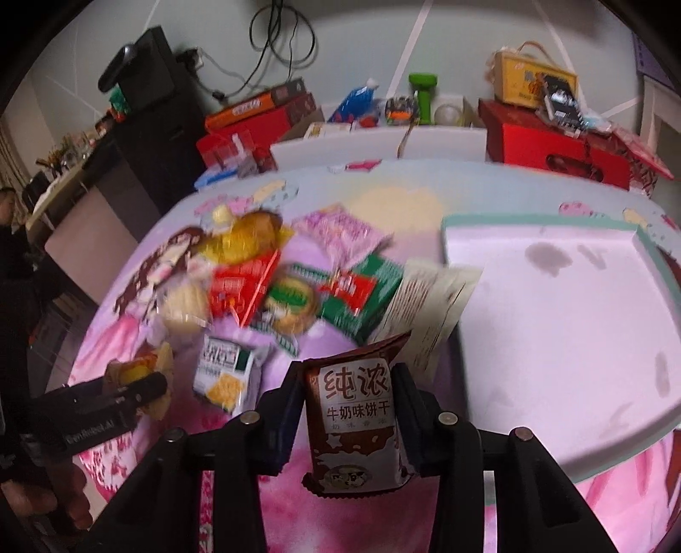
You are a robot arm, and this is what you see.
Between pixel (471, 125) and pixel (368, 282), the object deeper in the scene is pixel (471, 125).
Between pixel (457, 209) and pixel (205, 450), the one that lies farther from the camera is pixel (457, 209).
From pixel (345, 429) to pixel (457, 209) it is 26.7 cm.
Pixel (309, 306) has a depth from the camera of 21.3 cm.
